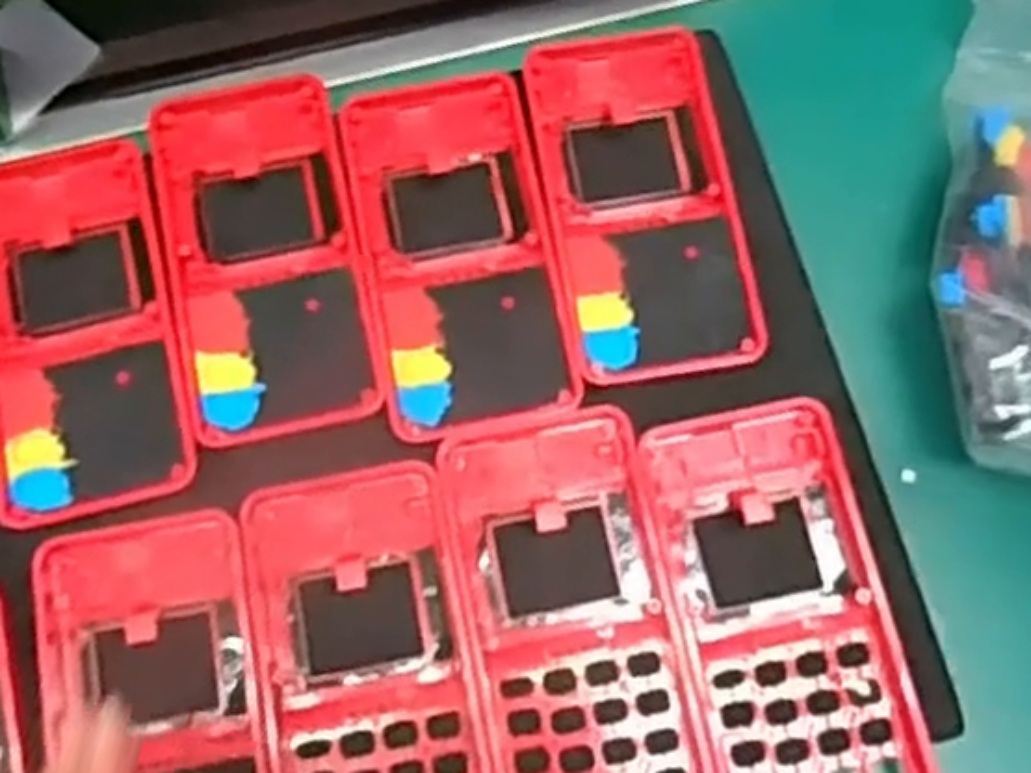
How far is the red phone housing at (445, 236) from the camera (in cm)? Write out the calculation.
Endpoints: (422, 84), (490, 422)
Physical span: about 11.4 cm
Span in the image = sqrt((490 - 422)^2 + (422 - 84)^2) = 345 px
Focal length: about 1300 px
Depth = focal length * physical span / span in the image = 1300 * 11.4 / 345 = 43.0 cm
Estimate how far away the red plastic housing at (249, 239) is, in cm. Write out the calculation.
Endpoints: (233, 88), (293, 434)
Physical span: about 11.5 cm
Span in the image = sqrt((293 - 233)^2 + (434 - 88)^2) = 351 px
Depth = focal length * physical span / span in the image = 1300 * 11.5 / 351 = 42.6 cm
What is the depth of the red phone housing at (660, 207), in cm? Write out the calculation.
Endpoints: (609, 37), (678, 377)
Physical span: about 11.7 cm
Span in the image = sqrt((678 - 609)^2 + (377 - 37)^2) = 347 px
Depth = focal length * physical span / span in the image = 1300 * 11.7 / 347 = 43.8 cm
